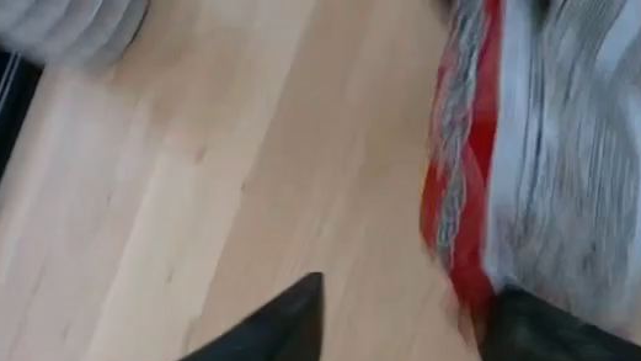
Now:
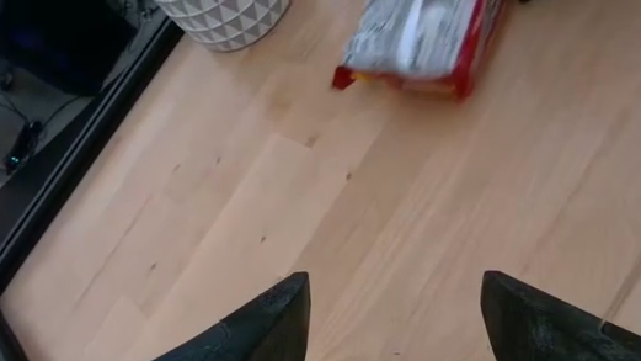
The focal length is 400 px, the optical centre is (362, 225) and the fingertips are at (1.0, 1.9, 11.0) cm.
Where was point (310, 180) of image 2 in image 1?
[206, 200]
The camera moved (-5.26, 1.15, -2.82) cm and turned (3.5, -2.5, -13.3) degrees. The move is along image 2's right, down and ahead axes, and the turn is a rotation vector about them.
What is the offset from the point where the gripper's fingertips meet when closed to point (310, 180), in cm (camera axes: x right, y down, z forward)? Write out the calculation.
Match in image 1: (206, 200)
Lens distortion: small
Without the rotation = (206, 200) rotated by (-3.5, 2.5, 13.3) degrees = (233, 192)
Disparity in x = 233 − 310 = -77 px
Pixels from centre = 233 − 362 = -129 px
Depth = (focal length × move right − pixels from centre × move ahead) / disparity = (400 × (-5.26) − (-129) × (-2.82)) / (-77) = (-2104 − 363.78) / (-77) = -2467.78 / (-77) = 32.0 cm
Right of the camera = (x − centre x) × depth / focal length = (310 − 362) × 32.0 / 400 = -4.2 cm
Down from the camera = (y − centre y) × depth / focal length = (180 − 225) × 32.0 / 400 = -3.6 cm
Offset = (right, down, depth) − fingertips = (-4.2, -3.6, 32.0) − (1.0, 1.9, 11.0) = (-5.2, -5.5, 21.0) cm
Between the fingers? no
